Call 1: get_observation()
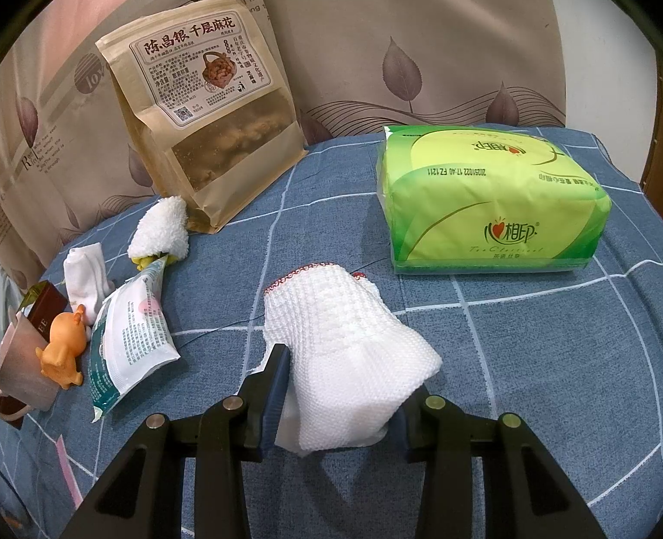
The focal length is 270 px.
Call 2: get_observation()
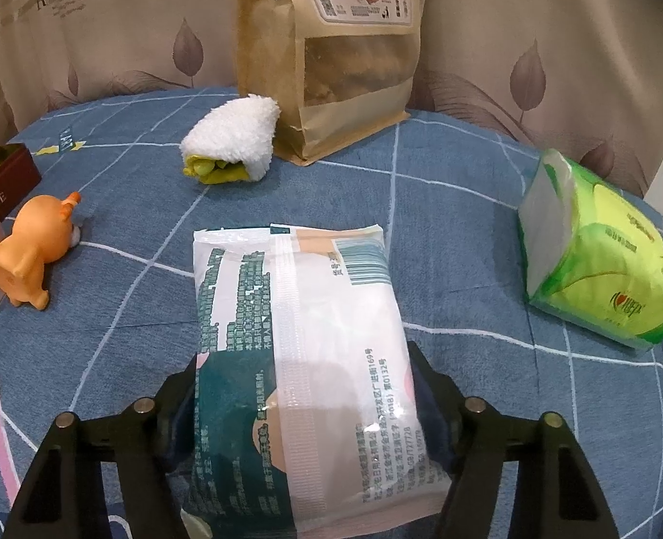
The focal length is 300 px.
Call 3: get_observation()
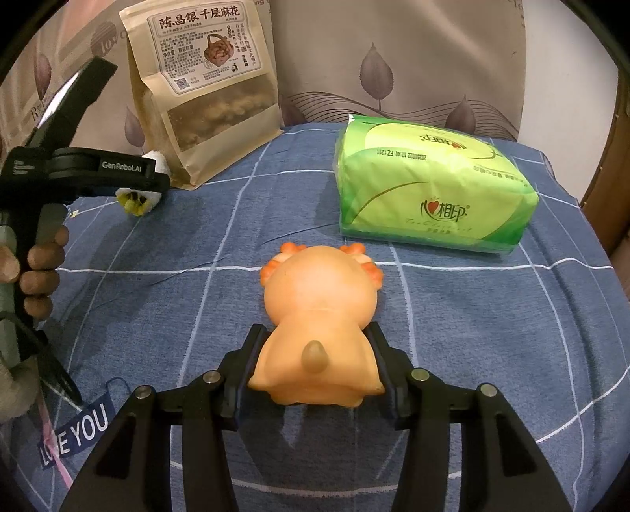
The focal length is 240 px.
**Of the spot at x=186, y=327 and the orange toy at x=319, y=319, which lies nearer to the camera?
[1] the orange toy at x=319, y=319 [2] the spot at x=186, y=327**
1

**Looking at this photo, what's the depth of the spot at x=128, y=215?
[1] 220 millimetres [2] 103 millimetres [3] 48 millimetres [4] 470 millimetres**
1

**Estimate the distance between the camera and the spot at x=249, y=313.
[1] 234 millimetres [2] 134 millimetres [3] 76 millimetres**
2

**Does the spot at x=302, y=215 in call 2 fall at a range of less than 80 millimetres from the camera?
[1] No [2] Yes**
1

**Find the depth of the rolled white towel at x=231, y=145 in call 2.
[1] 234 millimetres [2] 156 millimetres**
2

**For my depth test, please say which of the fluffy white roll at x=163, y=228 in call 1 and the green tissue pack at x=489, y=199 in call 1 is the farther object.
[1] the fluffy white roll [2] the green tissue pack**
1

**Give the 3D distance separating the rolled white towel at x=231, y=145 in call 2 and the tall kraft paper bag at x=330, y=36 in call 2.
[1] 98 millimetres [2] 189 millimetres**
1

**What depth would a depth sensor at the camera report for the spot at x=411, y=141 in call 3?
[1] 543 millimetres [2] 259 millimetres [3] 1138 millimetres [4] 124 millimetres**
4

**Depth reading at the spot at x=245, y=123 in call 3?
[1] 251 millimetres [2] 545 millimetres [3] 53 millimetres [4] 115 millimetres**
1

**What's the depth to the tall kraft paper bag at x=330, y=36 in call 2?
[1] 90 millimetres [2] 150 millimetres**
2

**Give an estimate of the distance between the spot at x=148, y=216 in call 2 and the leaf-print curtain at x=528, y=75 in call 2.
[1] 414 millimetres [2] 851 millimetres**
1

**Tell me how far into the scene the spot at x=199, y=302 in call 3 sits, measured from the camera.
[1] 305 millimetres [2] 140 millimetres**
2

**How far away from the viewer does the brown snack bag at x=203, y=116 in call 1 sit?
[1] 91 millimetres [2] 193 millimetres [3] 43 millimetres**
2

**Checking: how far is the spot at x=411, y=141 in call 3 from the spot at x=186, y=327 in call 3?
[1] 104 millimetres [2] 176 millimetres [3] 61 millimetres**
2

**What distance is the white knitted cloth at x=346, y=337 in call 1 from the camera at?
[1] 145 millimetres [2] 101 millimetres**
2

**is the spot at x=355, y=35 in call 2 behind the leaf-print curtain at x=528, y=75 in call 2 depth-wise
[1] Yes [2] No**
2

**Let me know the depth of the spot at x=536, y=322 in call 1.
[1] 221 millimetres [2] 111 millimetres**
2

